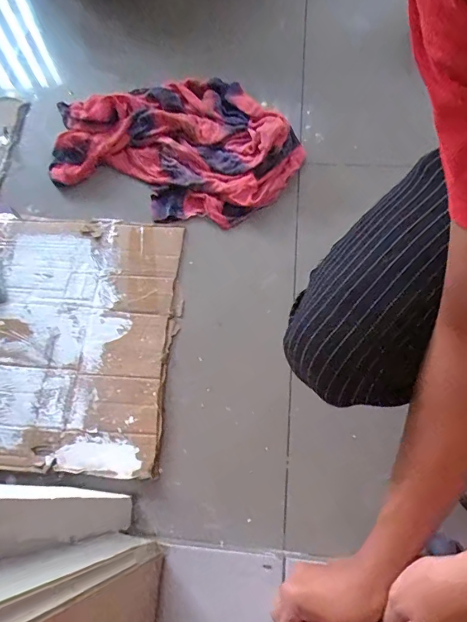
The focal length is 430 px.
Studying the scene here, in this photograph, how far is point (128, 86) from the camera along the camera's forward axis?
1199mm

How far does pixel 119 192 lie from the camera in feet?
2.346

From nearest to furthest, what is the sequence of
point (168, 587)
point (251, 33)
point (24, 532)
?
point (24, 532)
point (168, 587)
point (251, 33)

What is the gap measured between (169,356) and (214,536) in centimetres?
23.7

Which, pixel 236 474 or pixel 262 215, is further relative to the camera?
pixel 262 215

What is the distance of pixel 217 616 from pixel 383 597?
0.583 feet

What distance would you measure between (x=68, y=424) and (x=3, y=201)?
404 millimetres

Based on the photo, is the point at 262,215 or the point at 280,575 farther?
the point at 262,215

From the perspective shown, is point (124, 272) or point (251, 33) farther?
point (251, 33)

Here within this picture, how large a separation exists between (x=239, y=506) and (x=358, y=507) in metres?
0.147

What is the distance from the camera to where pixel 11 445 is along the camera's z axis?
1.830ft

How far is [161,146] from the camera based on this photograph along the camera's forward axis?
2.465 ft

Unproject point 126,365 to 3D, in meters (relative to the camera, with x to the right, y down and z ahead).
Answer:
(-0.151, 0.078, 0.601)

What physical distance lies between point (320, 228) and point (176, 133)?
301mm

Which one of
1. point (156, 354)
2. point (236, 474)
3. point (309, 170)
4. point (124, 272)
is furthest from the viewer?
point (309, 170)

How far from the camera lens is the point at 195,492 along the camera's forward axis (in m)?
0.537

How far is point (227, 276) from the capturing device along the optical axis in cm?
65.4

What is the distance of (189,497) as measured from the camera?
1.755ft

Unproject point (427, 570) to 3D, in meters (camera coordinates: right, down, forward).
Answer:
(0.149, 0.200, 0.328)

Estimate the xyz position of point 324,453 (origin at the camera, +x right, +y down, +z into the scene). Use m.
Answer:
(0.118, 0.184, 0.550)

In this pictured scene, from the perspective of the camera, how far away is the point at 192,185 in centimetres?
70.6

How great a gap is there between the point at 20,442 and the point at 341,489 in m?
0.417

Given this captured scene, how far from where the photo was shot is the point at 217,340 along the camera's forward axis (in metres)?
0.621
